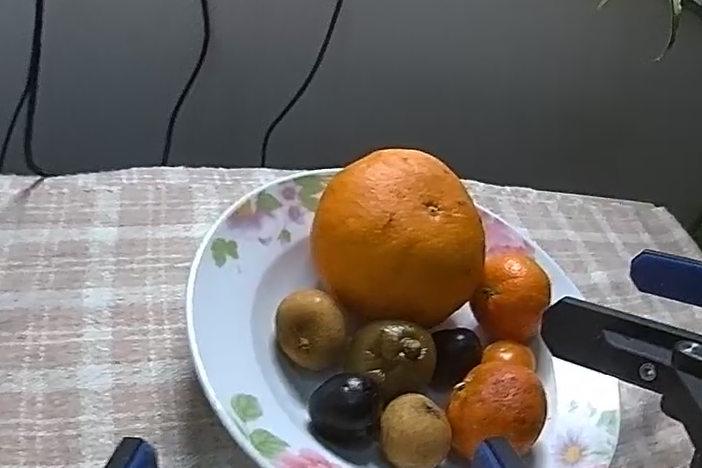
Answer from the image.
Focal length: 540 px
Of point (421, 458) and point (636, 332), point (636, 332) is higher.
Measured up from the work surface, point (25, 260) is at 0 centimetres.
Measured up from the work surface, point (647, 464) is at 0 centimetres.
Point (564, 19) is 10 centimetres above the work surface.
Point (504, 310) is 3 centimetres above the work surface.
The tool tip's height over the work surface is 5 centimetres.
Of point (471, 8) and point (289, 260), point (289, 260) is lower.
